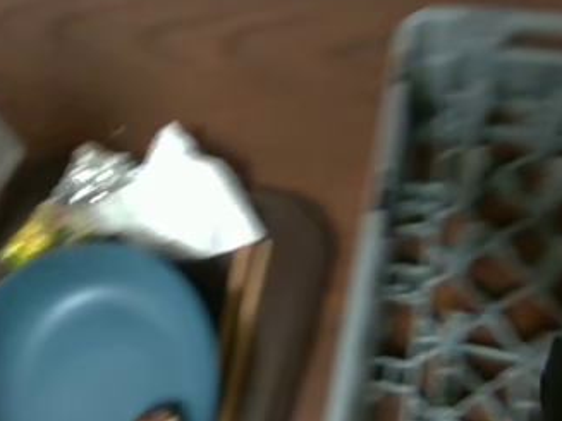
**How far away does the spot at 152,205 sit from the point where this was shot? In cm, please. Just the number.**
44.6

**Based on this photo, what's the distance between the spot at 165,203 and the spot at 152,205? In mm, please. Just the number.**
13

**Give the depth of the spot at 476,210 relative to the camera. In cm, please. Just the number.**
43.0

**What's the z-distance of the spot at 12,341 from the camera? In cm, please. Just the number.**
42.9

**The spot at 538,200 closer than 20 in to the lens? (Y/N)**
Y

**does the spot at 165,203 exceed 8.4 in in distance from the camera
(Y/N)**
Y

